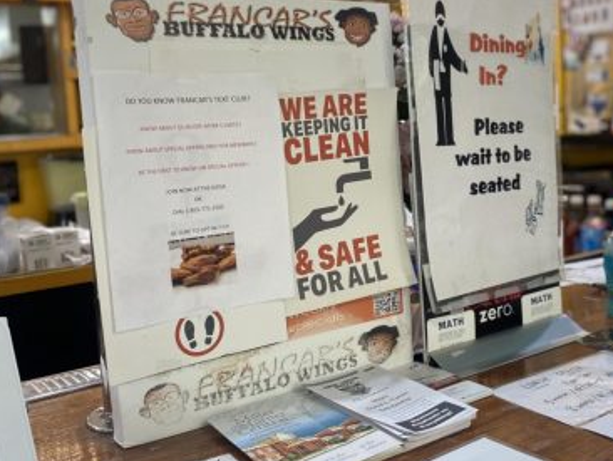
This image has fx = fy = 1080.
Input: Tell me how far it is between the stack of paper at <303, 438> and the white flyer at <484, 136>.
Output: 373 millimeters
